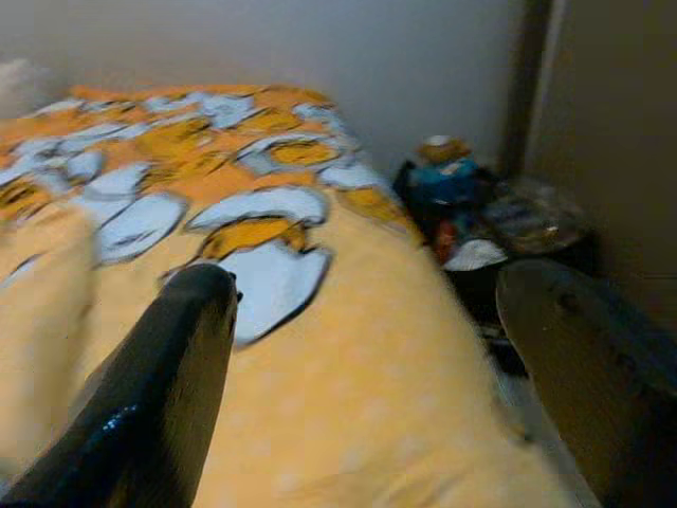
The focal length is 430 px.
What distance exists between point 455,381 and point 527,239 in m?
0.780

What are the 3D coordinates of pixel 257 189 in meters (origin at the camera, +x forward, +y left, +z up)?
(0.503, 0.095, 0.069)

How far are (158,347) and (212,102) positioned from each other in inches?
37.22

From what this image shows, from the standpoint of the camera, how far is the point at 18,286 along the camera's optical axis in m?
0.320

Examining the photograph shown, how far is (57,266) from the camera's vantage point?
349mm

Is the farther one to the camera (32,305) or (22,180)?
(22,180)

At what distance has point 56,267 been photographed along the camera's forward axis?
1.137 ft

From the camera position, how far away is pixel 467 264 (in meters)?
0.915

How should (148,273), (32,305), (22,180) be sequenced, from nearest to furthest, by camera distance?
(32,305) < (148,273) < (22,180)

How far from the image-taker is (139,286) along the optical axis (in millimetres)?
347

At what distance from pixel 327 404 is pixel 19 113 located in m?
1.191

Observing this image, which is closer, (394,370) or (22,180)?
(394,370)

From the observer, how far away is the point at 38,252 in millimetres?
378

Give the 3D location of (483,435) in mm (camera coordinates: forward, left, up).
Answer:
(231, -78, -101)

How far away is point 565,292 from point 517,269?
1.8 centimetres

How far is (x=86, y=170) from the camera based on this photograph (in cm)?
60.6

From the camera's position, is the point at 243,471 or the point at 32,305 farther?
the point at 32,305

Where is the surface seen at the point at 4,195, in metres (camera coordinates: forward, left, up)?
(0.508, 0.397, 0.064)

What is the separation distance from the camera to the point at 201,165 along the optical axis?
60.0cm

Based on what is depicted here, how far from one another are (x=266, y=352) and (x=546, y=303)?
0.221 meters

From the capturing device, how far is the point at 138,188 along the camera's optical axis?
0.536 m

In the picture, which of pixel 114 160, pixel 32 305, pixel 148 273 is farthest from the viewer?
pixel 114 160

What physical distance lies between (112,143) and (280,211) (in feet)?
1.543
